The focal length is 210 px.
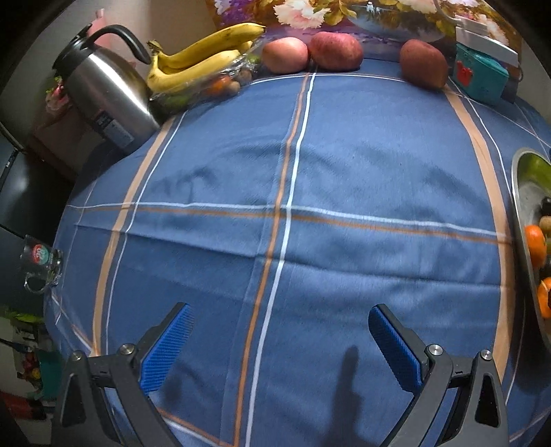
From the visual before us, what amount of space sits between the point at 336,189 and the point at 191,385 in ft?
0.679

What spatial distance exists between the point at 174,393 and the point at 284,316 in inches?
5.14

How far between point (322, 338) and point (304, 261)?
0.057 m

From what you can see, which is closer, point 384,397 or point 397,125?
point 384,397

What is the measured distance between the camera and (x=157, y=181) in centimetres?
23.1

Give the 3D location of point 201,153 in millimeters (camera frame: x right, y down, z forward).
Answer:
(-92, -106, 223)

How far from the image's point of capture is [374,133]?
17.2 cm

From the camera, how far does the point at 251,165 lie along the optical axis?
0.195 meters

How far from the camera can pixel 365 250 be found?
0.469ft

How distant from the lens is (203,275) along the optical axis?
0.554ft

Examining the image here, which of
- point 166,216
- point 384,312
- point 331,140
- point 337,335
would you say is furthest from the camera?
point 166,216

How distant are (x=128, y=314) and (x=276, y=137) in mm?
250

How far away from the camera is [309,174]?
175 mm

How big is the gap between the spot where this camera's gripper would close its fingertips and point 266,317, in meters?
0.026

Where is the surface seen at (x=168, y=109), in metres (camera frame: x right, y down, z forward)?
(-0.194, -0.234, 0.280)

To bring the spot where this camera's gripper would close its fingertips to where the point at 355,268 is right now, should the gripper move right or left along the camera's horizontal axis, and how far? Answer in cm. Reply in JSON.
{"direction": "right", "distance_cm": 5.4}

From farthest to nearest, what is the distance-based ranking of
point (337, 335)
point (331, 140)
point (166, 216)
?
1. point (166, 216)
2. point (331, 140)
3. point (337, 335)

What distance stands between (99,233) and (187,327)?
0.905 feet

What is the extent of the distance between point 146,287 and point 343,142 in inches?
9.51

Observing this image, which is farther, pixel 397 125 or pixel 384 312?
pixel 397 125

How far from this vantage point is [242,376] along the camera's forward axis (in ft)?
0.438

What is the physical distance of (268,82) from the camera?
0.811 ft

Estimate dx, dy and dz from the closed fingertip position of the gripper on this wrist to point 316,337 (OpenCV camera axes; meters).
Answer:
(0.026, 0.030, 0.002)

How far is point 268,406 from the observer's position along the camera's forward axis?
121mm

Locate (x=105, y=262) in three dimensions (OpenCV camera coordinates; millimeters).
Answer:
(-237, 28, 216)

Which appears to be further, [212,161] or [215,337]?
[212,161]

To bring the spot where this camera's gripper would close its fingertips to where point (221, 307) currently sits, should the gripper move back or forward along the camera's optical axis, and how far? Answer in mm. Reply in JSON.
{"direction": "forward", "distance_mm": 25}
